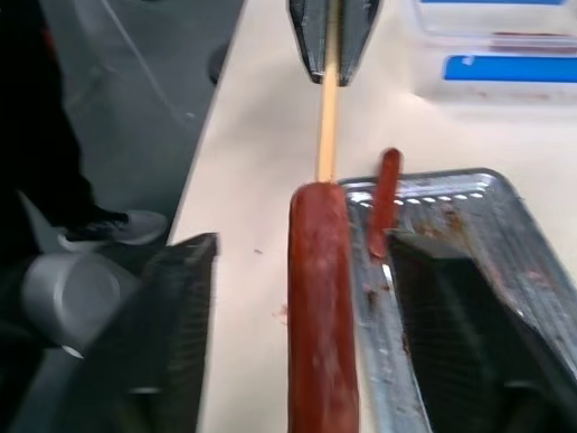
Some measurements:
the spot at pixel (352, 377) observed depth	0.09 m
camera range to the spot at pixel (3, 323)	0.36 m
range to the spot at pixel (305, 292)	0.10 m
